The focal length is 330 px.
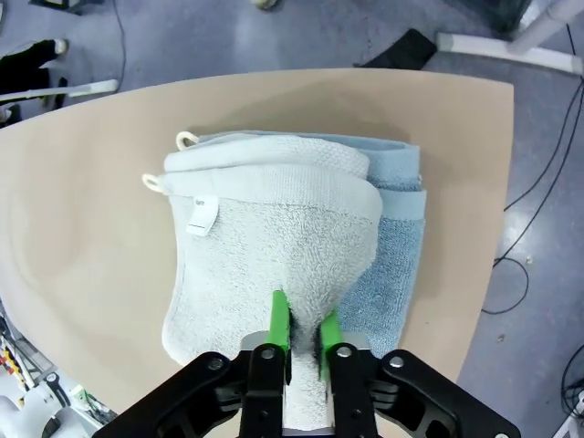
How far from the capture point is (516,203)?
934mm

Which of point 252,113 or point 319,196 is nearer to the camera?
point 319,196

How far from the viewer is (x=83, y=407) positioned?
840 millimetres

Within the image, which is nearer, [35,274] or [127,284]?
[127,284]

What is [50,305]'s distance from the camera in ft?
1.736

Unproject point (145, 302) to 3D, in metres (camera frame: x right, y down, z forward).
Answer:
(-0.180, 0.094, 0.371)

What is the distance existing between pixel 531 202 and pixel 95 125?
1181 millimetres

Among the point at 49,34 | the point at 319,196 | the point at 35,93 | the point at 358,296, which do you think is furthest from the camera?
the point at 49,34

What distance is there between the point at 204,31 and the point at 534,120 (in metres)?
1.277

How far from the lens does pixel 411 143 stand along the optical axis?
8.25 inches

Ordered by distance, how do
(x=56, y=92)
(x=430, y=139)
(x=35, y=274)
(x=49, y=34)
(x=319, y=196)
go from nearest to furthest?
1. (x=319, y=196)
2. (x=430, y=139)
3. (x=35, y=274)
4. (x=56, y=92)
5. (x=49, y=34)

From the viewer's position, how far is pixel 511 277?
39.47 inches

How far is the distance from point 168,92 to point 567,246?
4.127 feet

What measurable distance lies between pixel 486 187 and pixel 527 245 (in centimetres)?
102.0

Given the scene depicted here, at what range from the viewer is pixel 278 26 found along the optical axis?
1.058 metres

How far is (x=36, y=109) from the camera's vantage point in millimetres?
1817

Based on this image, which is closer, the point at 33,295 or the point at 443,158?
the point at 443,158

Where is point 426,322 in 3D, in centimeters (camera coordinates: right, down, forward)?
(10.6, 7.7, 24.1)

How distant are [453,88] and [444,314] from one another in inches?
6.57

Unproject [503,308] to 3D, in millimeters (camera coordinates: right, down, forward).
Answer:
(790, 313, 1044)

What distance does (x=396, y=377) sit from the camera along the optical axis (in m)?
0.089

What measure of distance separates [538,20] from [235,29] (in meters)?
1.048

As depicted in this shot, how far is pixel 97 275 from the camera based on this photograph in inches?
15.87
